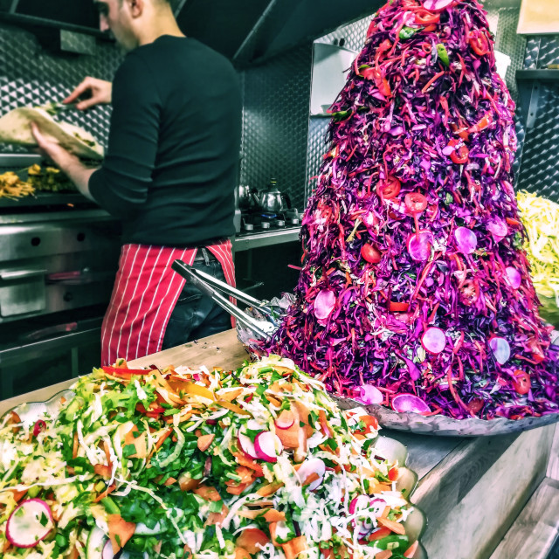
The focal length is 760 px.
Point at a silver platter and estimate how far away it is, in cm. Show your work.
Position in the image: (447, 423)
Endpoints: (339, 405), (555, 421)
Apparent span = sqrt((555 - 339)**2 + (421 - 405)**2) = 217 px
Physical span ~ 30.8 cm
Distance = focal length * physical span / apparent span = 760 * 30.8 / 217 = 107.9 cm
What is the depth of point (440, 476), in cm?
110.0
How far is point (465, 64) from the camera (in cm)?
112.5
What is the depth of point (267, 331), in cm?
132.0
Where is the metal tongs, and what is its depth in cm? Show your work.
Position in the image: (226, 304)
Endpoints: (173, 262), (275, 329)
Apparent span = sqrt((275 - 173)**2 + (329 - 262)**2) = 122 px
Physical span ~ 22.8 cm
Distance = focal length * physical span / apparent span = 760 * 22.8 / 122 = 142.0 cm
